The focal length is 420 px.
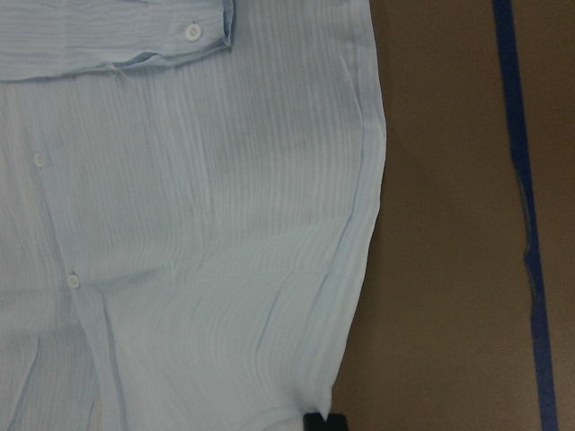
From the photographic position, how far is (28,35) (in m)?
0.333

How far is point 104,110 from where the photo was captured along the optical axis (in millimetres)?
326

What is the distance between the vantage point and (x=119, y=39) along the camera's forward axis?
308mm

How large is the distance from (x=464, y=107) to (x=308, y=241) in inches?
5.16

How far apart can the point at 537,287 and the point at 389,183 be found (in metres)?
0.112

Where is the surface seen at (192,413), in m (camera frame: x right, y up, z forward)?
(-0.064, -0.133, 0.278)

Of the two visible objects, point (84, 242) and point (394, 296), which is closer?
point (394, 296)

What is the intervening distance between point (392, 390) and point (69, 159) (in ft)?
1.025

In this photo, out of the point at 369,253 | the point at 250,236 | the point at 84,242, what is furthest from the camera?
the point at 84,242

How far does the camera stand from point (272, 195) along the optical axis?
0.298 m

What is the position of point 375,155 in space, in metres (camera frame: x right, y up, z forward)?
(0.057, 0.039, 0.273)

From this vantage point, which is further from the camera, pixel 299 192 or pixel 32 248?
pixel 32 248

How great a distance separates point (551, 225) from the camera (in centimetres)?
25.1

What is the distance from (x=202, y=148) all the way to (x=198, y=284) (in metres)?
0.104

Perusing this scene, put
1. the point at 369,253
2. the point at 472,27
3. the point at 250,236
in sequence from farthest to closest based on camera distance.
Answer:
1. the point at 250,236
2. the point at 369,253
3. the point at 472,27

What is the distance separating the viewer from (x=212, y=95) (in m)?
0.297

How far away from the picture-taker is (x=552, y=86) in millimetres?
238

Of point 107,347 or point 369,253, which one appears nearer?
point 369,253

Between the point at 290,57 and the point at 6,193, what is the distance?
284 mm

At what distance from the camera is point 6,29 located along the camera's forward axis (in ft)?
1.109

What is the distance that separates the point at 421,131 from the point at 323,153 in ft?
0.211

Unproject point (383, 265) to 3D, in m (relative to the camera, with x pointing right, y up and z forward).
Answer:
(0.065, -0.035, 0.286)

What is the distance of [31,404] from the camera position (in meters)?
0.408
